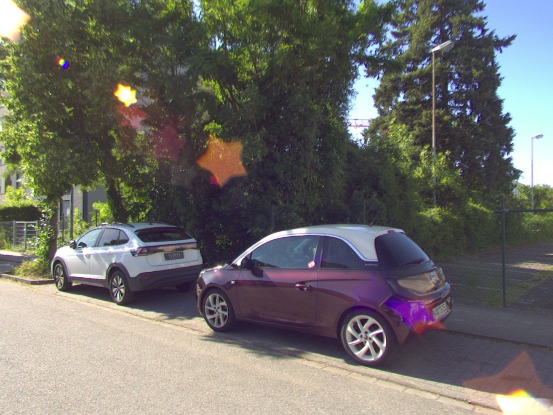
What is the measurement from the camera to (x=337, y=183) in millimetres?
13507

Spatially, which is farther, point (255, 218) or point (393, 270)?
point (255, 218)

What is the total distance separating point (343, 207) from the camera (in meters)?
14.1

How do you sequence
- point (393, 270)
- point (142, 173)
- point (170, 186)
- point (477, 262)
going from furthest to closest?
point (142, 173), point (170, 186), point (477, 262), point (393, 270)

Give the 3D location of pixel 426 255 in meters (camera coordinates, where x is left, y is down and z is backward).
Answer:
(-1.81, 0.57, -5.13)

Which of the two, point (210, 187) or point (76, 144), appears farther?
point (210, 187)

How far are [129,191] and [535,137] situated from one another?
4177 cm

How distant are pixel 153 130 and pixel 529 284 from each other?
12413 millimetres

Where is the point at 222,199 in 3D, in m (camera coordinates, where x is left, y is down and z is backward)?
(1.53, -0.22, -11.76)

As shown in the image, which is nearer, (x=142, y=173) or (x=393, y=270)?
(x=393, y=270)

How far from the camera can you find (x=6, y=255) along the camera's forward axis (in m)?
21.1

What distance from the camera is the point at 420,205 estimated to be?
51.7 feet

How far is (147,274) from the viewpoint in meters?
7.54

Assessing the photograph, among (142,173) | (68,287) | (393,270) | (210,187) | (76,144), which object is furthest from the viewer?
(142,173)

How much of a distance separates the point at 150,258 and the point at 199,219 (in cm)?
465

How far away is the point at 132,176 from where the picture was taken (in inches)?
556

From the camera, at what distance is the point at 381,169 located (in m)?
15.4

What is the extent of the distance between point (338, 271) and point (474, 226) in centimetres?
2022

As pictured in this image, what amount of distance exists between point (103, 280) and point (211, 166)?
502 cm

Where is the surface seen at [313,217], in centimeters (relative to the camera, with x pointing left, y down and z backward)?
(-124, 31, -1406)

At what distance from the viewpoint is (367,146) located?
16541mm

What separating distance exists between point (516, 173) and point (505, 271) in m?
31.0

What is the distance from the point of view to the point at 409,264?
15.2 ft
